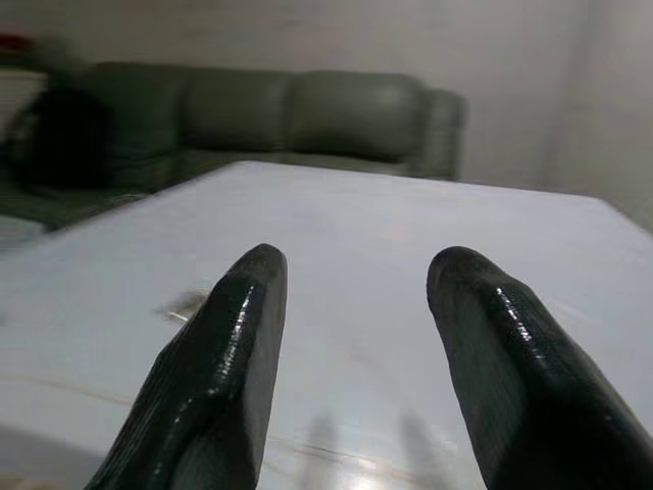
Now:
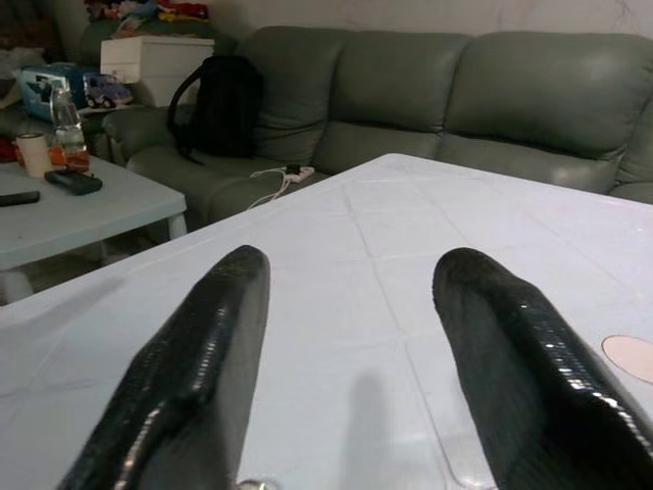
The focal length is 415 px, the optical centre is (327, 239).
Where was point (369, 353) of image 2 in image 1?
hidden
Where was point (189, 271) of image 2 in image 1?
[120, 237]
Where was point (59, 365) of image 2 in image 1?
[58, 285]
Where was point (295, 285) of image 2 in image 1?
[202, 235]
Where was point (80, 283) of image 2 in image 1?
[36, 251]
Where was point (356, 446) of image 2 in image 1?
hidden
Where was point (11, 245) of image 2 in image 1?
out of view
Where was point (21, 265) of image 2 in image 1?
out of view
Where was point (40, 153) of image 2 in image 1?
out of view
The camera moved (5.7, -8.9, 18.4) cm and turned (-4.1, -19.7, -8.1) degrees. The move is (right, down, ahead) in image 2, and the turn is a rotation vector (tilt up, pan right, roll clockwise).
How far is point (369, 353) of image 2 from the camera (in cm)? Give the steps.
Same point in image 1: hidden, so can't triangulate
Depth ~ 27.2 cm
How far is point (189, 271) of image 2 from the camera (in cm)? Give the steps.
Same point in image 1: (120, 237)
Lens distortion: small
Corrected for the turn = (120, 237) rotated by (4.1, 19.7, 8.1) degrees = (281, 192)
Parallax in x = 281 - 189 = 92 px
Pixels from centre = 281 - 327 = -46 px
Depth = (focal length * move right - pixels from centre * move ahead) / parallax = (415 * 5.7 - (-46) * 18.4) / 92 = (2365.5 - (-846.4)) / 92 = 3211.9 / 92 = 34.9 cm
